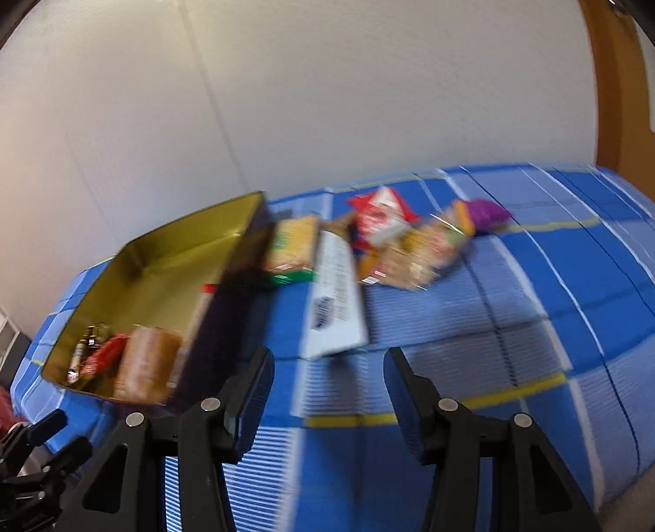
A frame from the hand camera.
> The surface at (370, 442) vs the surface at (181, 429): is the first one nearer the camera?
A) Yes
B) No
B)
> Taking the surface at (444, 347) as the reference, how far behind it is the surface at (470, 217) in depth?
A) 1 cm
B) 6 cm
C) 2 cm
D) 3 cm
B)
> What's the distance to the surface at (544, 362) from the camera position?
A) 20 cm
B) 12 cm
B)
